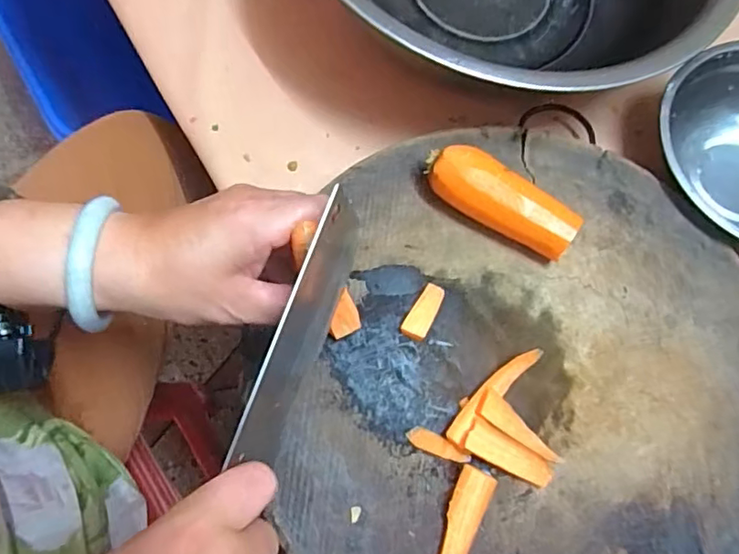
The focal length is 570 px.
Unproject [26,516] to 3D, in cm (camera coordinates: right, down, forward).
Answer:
(-18.9, 13.3, 31.4)

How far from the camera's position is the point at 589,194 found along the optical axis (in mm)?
422

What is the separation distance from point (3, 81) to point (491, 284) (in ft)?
4.397

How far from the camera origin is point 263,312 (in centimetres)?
30.2

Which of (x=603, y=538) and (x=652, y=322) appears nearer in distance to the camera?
(x=603, y=538)

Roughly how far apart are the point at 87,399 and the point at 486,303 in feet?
1.016

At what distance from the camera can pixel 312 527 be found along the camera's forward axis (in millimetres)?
339

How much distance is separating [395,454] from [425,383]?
0.049 metres

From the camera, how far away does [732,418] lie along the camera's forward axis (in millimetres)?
367

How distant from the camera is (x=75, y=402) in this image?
42.8cm

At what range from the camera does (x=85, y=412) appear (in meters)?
0.433

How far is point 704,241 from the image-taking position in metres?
0.411

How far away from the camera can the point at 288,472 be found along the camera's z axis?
347 millimetres

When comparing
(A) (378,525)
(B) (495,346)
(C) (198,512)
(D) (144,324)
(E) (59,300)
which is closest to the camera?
(C) (198,512)

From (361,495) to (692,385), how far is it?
9.00 inches

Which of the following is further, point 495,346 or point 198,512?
point 495,346

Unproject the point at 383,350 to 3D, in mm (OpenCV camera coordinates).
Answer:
(9, 49, 376)

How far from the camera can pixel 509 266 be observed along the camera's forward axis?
40.0 cm

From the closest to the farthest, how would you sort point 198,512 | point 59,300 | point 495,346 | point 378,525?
1. point 198,512
2. point 59,300
3. point 378,525
4. point 495,346

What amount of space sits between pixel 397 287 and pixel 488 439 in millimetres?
115

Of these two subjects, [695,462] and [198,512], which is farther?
[695,462]

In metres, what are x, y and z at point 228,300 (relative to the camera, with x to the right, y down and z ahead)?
(-0.072, 0.012, 0.290)

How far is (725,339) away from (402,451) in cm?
23.3
